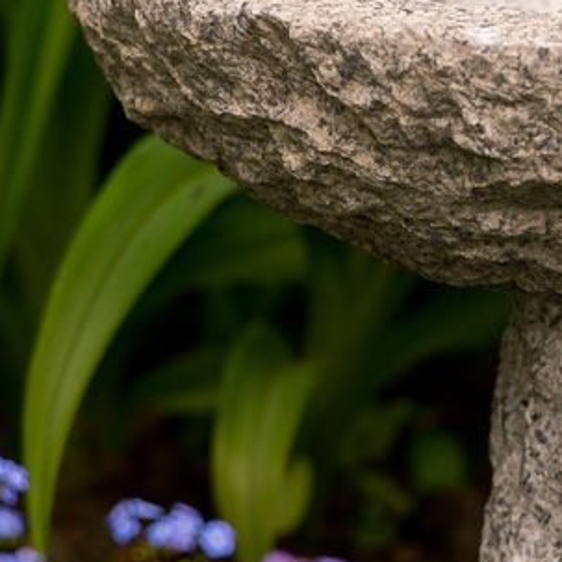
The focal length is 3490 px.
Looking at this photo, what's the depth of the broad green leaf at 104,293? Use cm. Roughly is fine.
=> Roughly 154 cm
